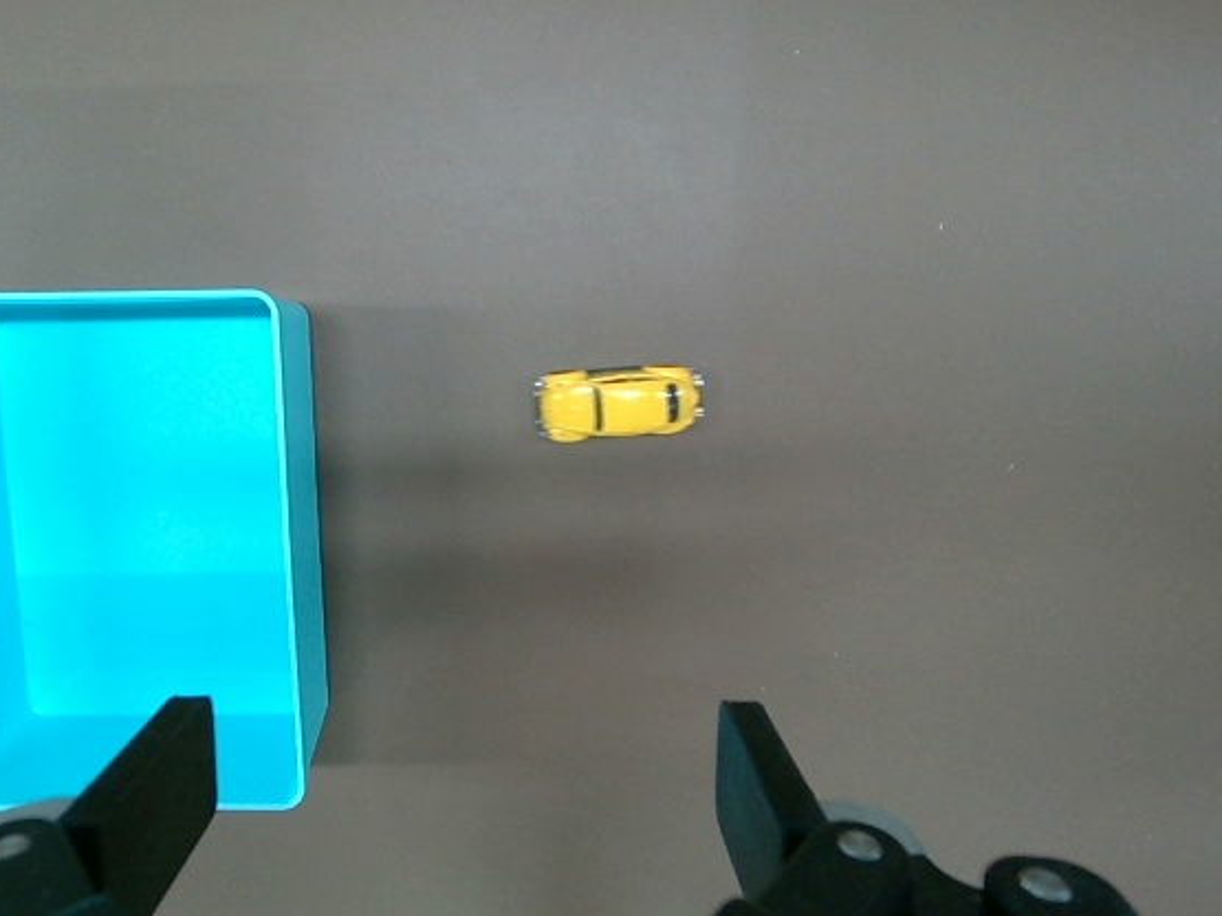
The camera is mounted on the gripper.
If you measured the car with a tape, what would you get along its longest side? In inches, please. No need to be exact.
4
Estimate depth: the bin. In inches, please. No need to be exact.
22
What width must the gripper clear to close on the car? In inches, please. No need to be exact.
2
